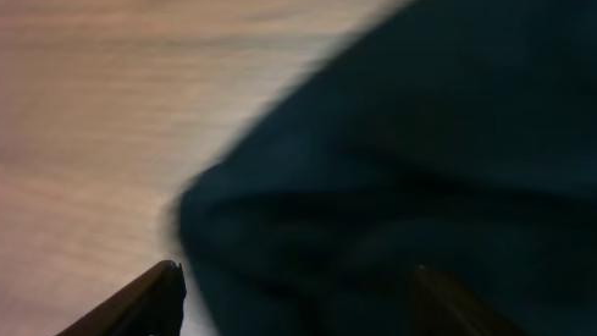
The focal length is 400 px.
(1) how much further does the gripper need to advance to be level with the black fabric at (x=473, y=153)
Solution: About 4.9 in
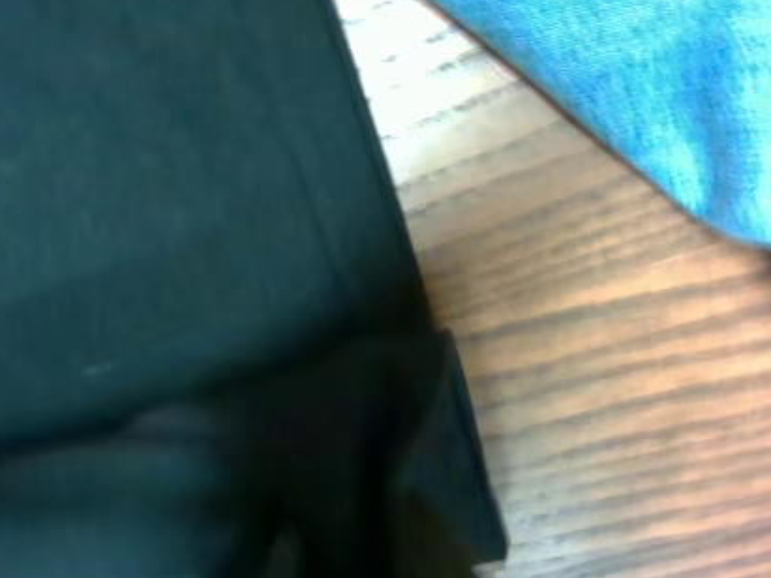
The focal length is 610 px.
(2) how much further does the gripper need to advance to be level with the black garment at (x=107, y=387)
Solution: About 2.5 in
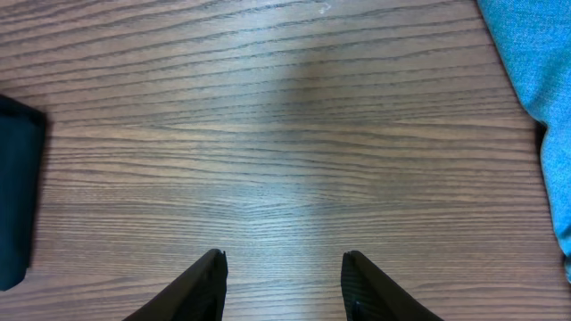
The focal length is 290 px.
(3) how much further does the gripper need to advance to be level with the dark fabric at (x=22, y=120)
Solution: About 5.6 in
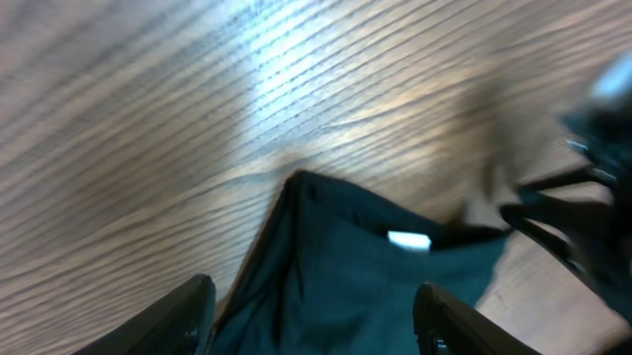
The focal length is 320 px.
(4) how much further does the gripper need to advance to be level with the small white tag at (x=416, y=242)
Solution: About 4.9 in
